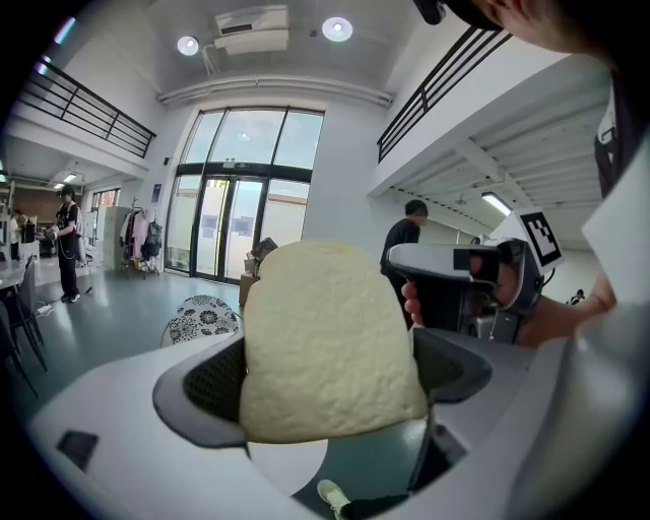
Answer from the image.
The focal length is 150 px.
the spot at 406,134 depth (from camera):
160.3 centimeters.
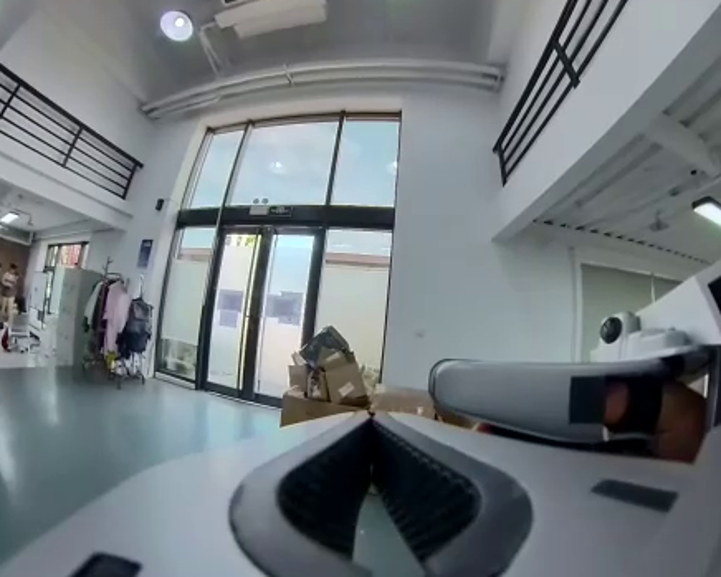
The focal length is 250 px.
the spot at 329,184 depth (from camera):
340.4 centimeters.
